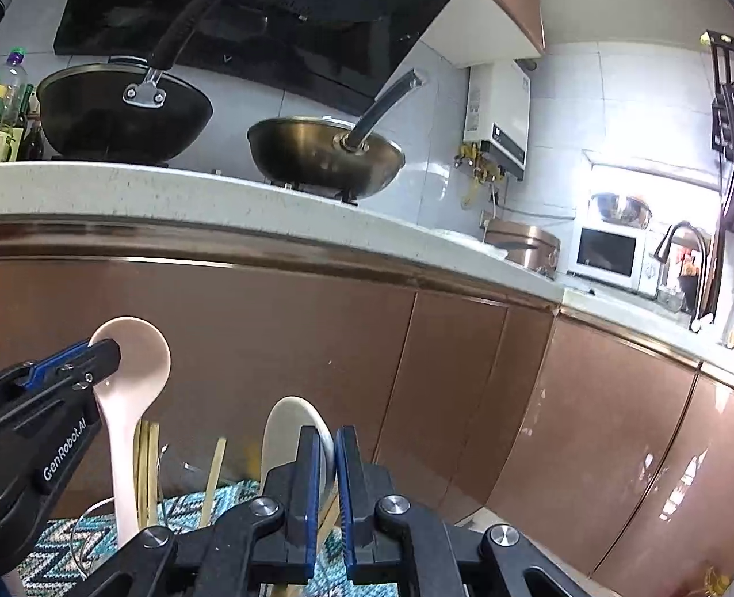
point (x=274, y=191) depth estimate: 325 mm
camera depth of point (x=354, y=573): 59 mm
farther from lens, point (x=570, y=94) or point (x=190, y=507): point (x=570, y=94)
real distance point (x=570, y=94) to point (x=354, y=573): 1942 mm
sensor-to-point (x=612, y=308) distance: 758 mm
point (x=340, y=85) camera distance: 879 mm
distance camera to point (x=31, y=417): 67 mm
